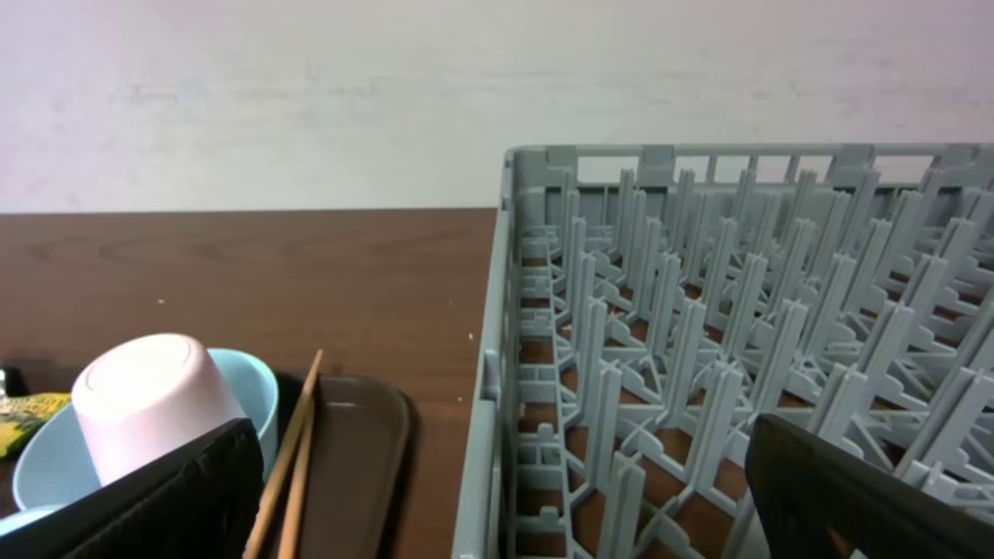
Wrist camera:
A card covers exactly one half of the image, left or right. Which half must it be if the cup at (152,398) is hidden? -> Left
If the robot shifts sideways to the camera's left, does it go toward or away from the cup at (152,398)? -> Toward
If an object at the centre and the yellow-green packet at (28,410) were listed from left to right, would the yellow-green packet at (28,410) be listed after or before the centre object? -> Before
